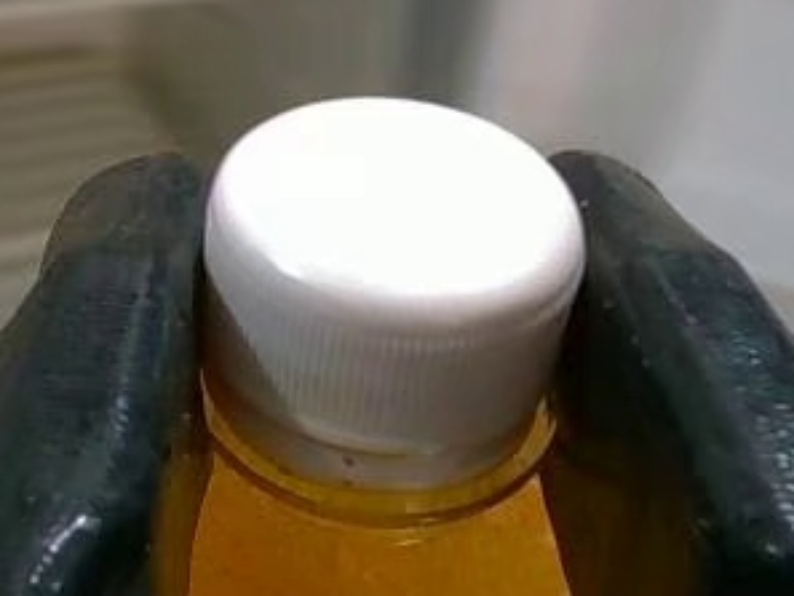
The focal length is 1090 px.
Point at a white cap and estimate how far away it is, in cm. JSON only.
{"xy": [394, 241], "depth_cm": 7.5}
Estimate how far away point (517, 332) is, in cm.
7.3
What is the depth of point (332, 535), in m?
0.081
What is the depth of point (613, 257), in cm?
7.7
